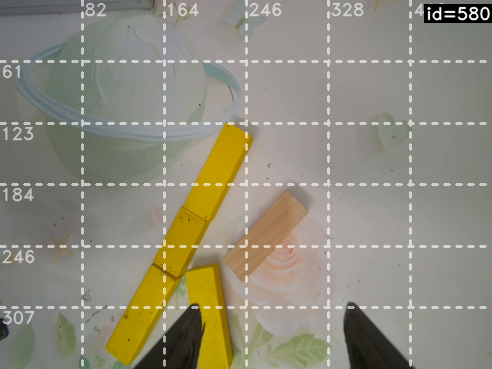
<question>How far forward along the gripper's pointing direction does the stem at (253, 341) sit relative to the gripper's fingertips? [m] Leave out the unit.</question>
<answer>0.064</answer>
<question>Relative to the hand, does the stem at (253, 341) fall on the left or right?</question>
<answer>left</answer>
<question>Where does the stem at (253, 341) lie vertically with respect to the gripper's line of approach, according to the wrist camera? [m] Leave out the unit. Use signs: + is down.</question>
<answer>0.135</answer>
